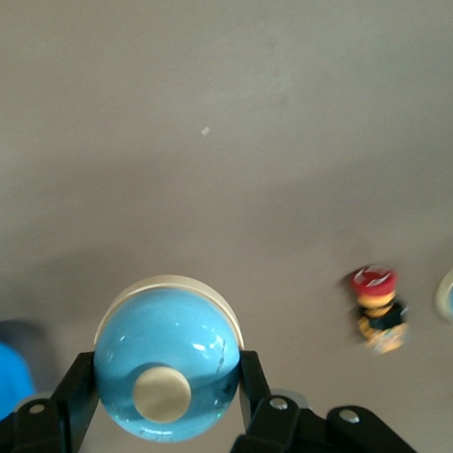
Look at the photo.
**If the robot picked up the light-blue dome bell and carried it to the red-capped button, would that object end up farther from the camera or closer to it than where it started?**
farther

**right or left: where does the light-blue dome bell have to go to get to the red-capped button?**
right

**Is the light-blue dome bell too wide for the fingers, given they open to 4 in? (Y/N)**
N

